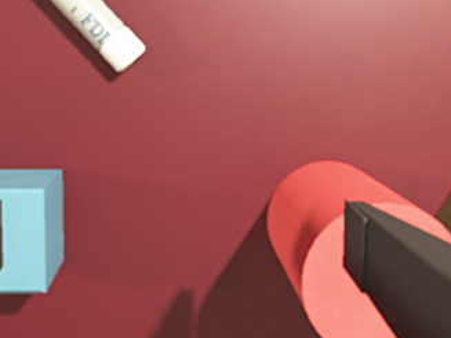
What's the tool-frame vertical offset between the gripper's line and the surface at (168, 334)?
A. 0.07 metres up
B. 0.07 metres down
B.
If the end effector travels 0.05 metres straight along where it's pointed, does it stop short of the cylinder @ (317, 254)?
A. Yes
B. No
B.
Move the jaws to point at the cylinder @ (317, 254): how far each way?
A. 0.04 metres to the right; 0.01 metres down
B. 0.04 metres to the left; 0.01 metres down
A.
